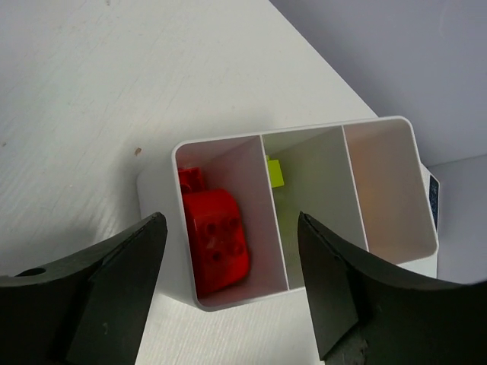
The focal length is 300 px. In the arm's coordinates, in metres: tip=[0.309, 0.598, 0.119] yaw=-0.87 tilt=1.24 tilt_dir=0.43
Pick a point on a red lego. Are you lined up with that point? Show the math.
Red lego: pixel (221, 258)
Going straight down, the gripper lands at: (202, 225)
Gap right in the image ~ 0.014 m
Gap up in the image ~ -0.018 m
Image right, in the arm's axes = (cos(yaw), sin(yaw)) = (cos(-0.87), sin(-0.87)) = (0.645, -0.764)
Image up, in the arm's axes = (-sin(yaw), cos(yaw)) = (0.764, 0.645)
Move = gap right * image right + gap up * image up = 0.014 * (0.645, -0.764) + (-0.018) * (0.764, 0.645) = (-0.005, -0.022) m
New position = tip + move = (0.309, 0.598) + (-0.005, -0.022) = (0.304, 0.576) m
Length of the move = sqrt((-0.005)**2 + (-0.022)**2) = 0.023 m
Lined up (within 0.02 m)? 0.023 >= 0.02, so no
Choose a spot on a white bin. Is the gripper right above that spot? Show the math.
White bin: pixel (345, 186)
Going straight down, the gripper lands at: (202, 225)
Gap right in the image ~ 0.077 m
Gap up in the image ~ 0.028 m
Image right, in the arm's axes = (cos(yaw), sin(yaw)) = (cos(-0.87), sin(-0.87)) = (0.645, -0.764)
Image up, in the arm's axes = (-sin(yaw), cos(yaw)) = (0.764, 0.645)
Move = gap right * image right + gap up * image up = 0.077 * (0.645, -0.764) + 0.028 * (0.764, 0.645) = (0.071, -0.041) m
New position = tip + move = (0.309, 0.598) + (0.071, -0.041) = (0.380, 0.557) m
Length of the move = sqrt(0.071**2 + (-0.041)**2) = 0.082 m
Lined up (within 0.02 m)? 0.082 >= 0.02, so no
